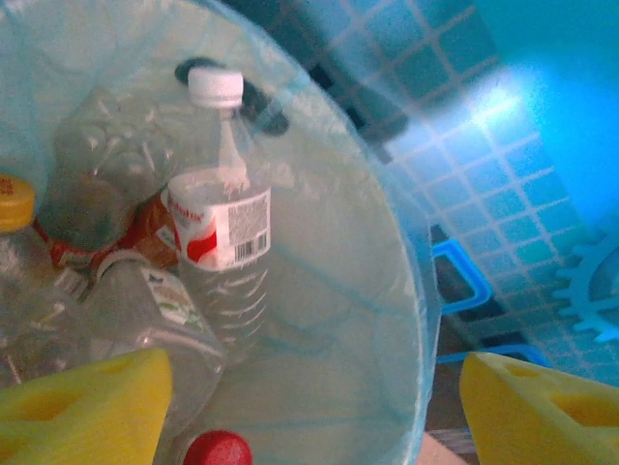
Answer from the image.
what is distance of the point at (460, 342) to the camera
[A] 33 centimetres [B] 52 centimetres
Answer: [B] 52 centimetres
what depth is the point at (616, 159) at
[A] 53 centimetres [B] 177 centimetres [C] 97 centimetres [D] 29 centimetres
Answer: [D] 29 centimetres
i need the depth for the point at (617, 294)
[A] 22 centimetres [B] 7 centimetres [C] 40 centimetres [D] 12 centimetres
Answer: [C] 40 centimetres
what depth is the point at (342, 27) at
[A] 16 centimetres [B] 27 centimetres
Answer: [B] 27 centimetres
